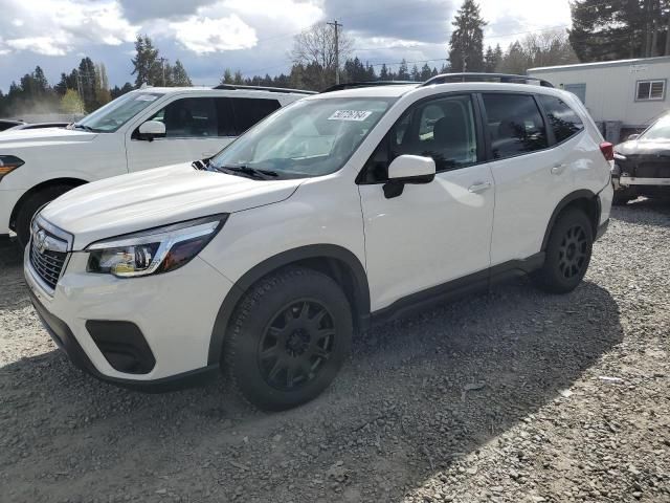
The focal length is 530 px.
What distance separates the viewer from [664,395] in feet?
10.3

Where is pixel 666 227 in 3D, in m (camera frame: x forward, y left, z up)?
(7.38, -4.58, 0.33)

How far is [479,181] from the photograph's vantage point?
12.0 feet

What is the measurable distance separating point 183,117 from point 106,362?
15.4 feet

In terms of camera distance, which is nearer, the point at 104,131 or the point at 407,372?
the point at 407,372

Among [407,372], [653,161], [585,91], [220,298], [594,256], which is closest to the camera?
[220,298]

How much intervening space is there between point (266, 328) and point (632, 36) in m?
51.3

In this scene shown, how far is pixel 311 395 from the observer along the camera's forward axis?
304cm

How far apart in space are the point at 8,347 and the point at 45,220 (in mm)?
1451

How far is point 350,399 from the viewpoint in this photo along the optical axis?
3.14 m

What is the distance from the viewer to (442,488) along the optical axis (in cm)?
244

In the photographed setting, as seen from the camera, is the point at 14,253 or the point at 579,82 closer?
the point at 14,253

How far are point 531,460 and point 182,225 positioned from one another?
203 cm

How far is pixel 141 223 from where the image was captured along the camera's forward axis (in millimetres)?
2508

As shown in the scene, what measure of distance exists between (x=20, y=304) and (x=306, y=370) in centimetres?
308

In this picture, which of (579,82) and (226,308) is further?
(579,82)

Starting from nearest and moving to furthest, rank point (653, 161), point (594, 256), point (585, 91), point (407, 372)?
1. point (407, 372)
2. point (594, 256)
3. point (653, 161)
4. point (585, 91)

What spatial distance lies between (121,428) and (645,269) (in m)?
5.05

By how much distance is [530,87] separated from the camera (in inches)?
170

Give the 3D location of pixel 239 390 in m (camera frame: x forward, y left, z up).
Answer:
(2.78, 0.50, -0.72)

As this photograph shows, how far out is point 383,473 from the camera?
2.54m

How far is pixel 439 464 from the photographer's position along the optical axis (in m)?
2.59

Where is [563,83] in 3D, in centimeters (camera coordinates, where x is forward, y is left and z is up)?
(2195, -942, 692)
